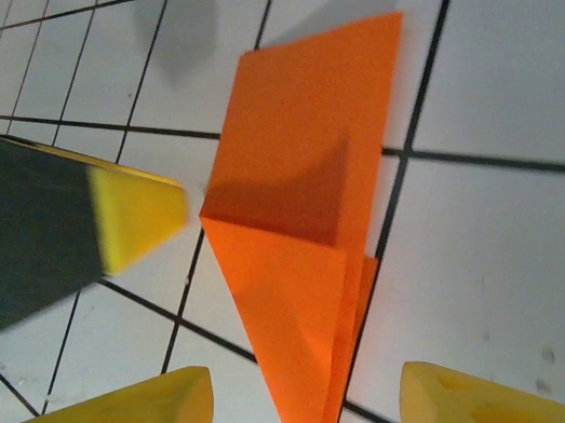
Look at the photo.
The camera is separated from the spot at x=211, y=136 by 23.9 centimetres.
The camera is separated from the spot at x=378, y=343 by 15.7 centimetres.
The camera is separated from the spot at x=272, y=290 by 18.4 centimetres.
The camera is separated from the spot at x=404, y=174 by 16.7 centimetres.
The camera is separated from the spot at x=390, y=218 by 16.6 centimetres.
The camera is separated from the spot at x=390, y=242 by 16.4 centimetres.
